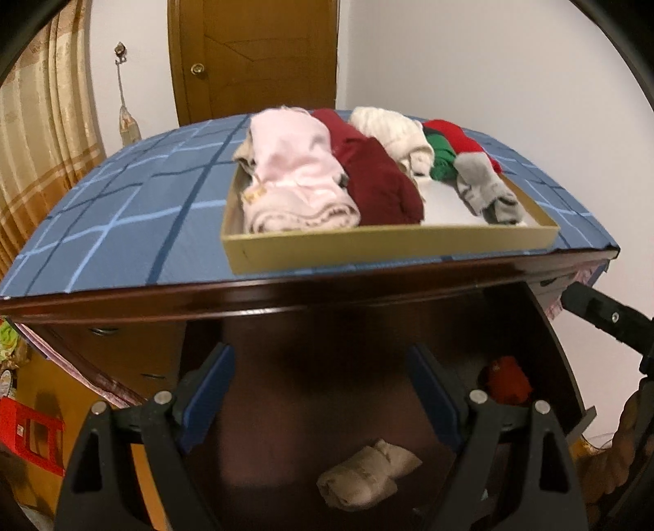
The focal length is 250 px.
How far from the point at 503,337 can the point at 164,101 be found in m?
1.489

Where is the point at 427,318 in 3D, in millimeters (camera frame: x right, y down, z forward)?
(145, 52, 314)

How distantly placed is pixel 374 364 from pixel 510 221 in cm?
21.2

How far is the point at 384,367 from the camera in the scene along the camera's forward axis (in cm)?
26.9

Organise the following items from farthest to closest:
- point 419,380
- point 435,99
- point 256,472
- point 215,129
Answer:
point 435,99, point 215,129, point 256,472, point 419,380

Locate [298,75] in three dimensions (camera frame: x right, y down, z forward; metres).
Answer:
(-0.120, -1.113, 1.026)

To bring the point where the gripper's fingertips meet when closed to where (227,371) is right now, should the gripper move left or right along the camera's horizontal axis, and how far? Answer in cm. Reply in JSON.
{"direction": "left", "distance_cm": 4.1}

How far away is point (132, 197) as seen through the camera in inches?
9.29

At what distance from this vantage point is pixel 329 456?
202 mm

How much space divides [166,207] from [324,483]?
0.296m

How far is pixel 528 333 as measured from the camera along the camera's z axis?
0.240 m

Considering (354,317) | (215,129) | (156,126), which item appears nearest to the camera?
(354,317)

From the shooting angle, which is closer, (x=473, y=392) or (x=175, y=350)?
(x=473, y=392)

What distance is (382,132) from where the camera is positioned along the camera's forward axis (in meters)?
0.207

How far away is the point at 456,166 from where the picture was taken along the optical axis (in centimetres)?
20.9

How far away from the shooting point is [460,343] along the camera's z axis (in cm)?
28.7

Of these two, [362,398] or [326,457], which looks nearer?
[326,457]

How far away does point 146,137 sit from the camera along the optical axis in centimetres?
87.9

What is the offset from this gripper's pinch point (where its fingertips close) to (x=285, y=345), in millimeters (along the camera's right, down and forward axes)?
(-41, 43, 156)

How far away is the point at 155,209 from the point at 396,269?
0.236 meters

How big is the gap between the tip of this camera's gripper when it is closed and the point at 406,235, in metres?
0.082

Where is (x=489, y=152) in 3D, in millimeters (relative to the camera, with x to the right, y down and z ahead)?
(376, -283, 409)

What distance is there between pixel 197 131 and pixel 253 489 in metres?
0.627

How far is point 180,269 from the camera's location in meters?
0.154

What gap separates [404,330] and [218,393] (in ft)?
0.855

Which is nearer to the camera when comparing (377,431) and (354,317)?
(377,431)

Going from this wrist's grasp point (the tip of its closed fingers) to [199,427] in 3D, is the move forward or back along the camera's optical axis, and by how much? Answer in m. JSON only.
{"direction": "back", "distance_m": 0.062}
